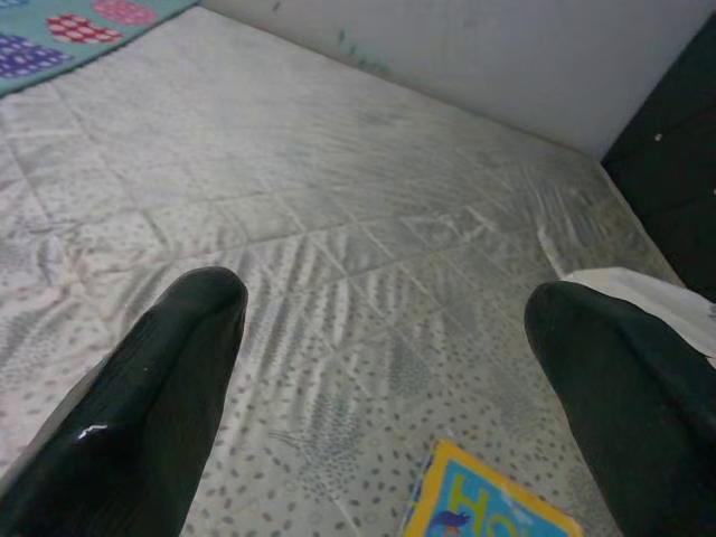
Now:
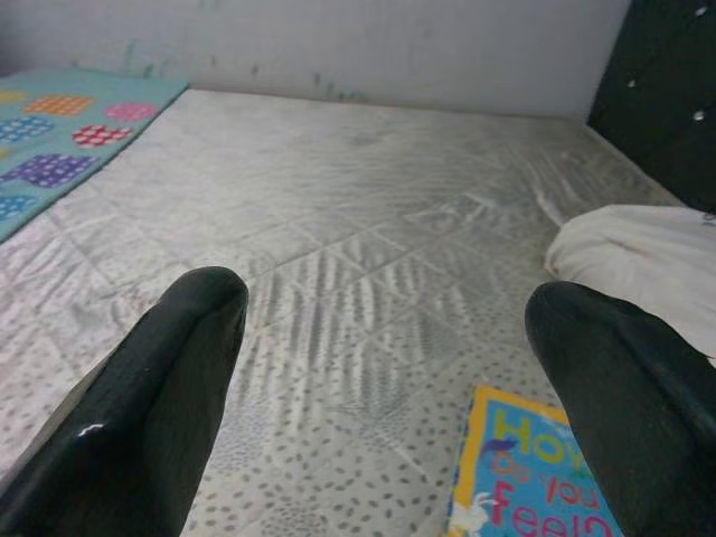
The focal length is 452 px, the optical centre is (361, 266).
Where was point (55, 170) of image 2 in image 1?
[14, 57]
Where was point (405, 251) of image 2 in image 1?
[393, 259]
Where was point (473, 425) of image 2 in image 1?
[427, 488]
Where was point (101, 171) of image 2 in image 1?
[71, 74]
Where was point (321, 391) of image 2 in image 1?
[267, 409]
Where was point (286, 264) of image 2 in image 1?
[261, 243]
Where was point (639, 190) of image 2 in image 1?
[637, 249]
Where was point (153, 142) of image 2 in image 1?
[142, 56]
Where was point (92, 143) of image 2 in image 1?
[69, 37]
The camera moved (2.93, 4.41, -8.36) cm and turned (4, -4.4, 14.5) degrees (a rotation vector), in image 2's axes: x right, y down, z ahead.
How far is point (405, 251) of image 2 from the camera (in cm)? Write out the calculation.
In image 1: (393, 259)
Lens distortion: small
Corrected for the turn = (393, 259) rotated by (-4, 4.4, -14.5) degrees = (429, 278)
Shift in y = 278 - 251 = 27 px
Pixels from centre = 278 - 266 = 12 px
Depth = (focal length × move down - pixels from centre × move ahead) / shift = (452 × 4.41 - 12 × (-8.36)) / 27 = (1993.32 - (-100.32)) / 27 = 2093.64 / 27 = 77.5 cm
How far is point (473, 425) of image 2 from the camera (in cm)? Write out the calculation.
In image 1: (427, 488)
Lens distortion: small
Corrected for the turn = (427, 488) rotated by (-4, 4.4, -14.5) degrees = (527, 503)
Shift in y = 503 - 425 = 78 px
Pixels from centre = 503 - 266 = 237 px
Depth = (focal length × move down - pixels from centre × move ahead) / shift = (452 × 4.41 - 237 × (-8.36)) / 78 = (1993.32 - (-1981.32)) / 78 = 3974.64 / 78 = 51.0 cm
